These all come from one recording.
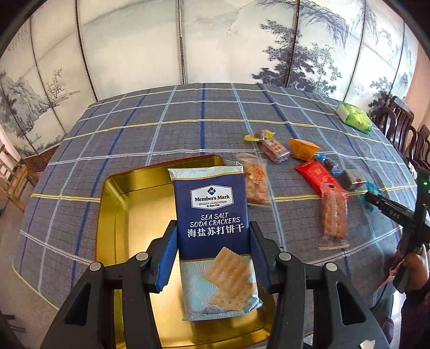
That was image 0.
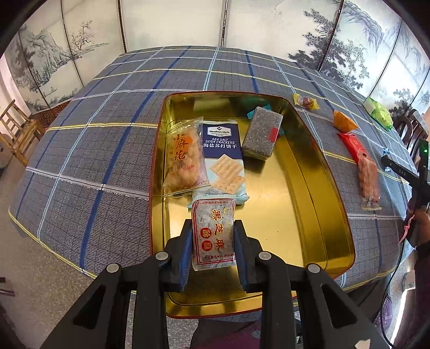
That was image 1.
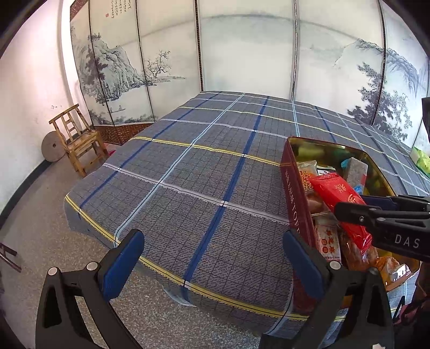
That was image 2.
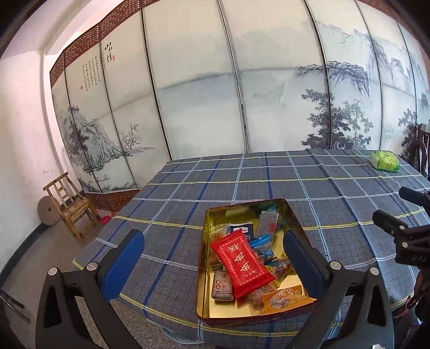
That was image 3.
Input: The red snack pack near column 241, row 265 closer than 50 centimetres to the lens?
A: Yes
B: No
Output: A
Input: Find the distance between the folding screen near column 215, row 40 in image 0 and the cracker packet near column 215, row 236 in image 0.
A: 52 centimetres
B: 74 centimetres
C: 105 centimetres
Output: B
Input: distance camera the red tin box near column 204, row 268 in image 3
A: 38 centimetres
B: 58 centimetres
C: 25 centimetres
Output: C
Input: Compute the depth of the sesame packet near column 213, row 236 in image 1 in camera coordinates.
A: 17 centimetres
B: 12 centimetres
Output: B
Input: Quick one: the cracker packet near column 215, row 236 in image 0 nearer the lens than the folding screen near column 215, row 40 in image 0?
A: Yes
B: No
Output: A
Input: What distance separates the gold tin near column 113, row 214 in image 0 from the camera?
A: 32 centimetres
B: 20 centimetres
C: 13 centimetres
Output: B
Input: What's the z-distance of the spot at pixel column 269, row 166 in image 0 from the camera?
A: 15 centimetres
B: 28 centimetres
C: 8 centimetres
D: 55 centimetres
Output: B
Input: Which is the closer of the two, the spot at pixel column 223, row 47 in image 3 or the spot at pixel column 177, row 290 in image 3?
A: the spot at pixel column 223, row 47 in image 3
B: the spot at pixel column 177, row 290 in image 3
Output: B
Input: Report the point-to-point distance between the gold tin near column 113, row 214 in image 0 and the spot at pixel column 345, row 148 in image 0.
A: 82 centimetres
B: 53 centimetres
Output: B
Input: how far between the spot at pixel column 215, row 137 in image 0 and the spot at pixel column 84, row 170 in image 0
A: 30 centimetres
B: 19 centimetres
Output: A
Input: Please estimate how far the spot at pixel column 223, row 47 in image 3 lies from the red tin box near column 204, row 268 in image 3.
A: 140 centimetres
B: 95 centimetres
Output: B
